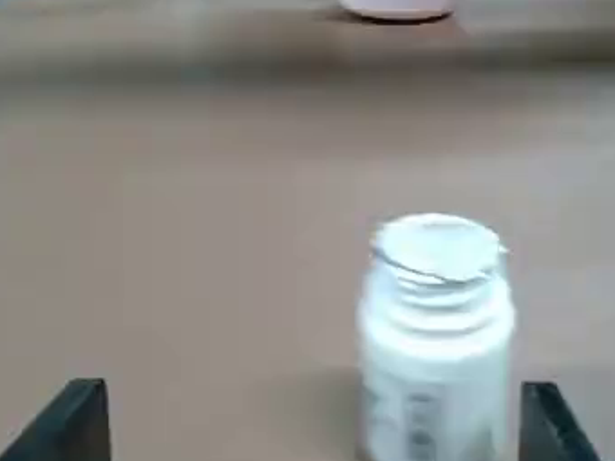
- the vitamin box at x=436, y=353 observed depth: 5.8 inches
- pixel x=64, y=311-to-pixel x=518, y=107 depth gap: 5.6 inches
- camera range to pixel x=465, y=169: 12.4 inches
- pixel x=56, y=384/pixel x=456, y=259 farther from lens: pixel x=56, y=384
